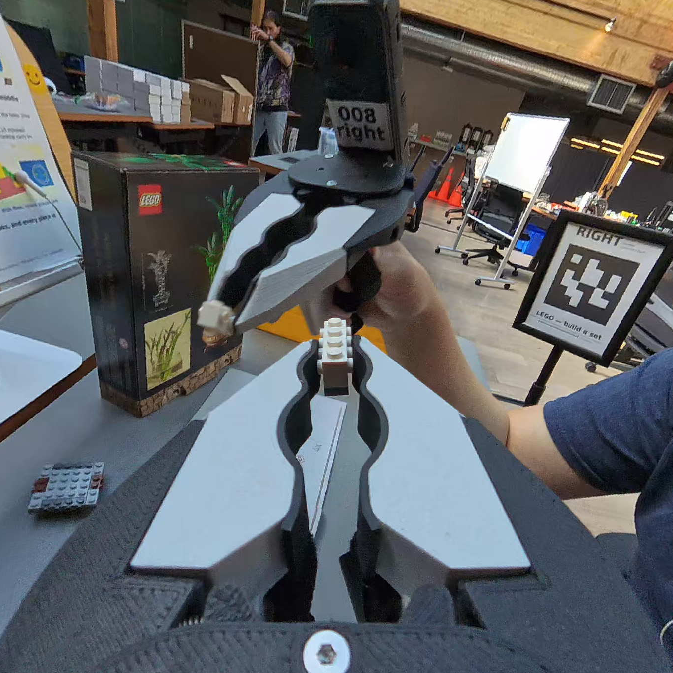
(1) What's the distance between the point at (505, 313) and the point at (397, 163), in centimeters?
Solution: 359.6 cm
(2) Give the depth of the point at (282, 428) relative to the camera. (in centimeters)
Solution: 9.1 cm
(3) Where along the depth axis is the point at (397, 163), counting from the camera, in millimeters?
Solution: 270 mm
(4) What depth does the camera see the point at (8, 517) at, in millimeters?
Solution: 319 mm
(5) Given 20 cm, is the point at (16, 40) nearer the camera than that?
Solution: Nope
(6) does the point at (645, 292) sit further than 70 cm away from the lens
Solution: Yep
